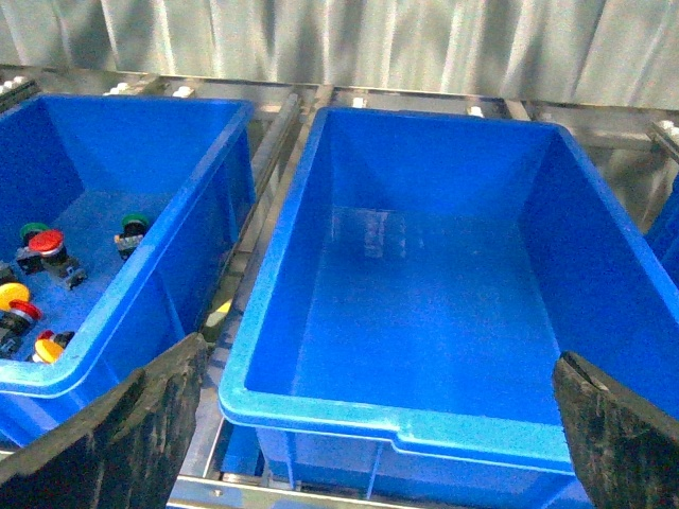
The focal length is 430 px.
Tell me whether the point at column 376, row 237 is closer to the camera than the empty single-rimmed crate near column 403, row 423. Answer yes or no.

no

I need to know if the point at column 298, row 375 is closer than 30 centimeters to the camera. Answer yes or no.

no

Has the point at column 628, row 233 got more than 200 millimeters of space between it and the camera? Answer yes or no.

yes

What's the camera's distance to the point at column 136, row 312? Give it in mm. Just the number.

360

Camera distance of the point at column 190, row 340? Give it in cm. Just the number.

9.5

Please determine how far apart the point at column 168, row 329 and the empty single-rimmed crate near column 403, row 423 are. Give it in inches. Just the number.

10.8

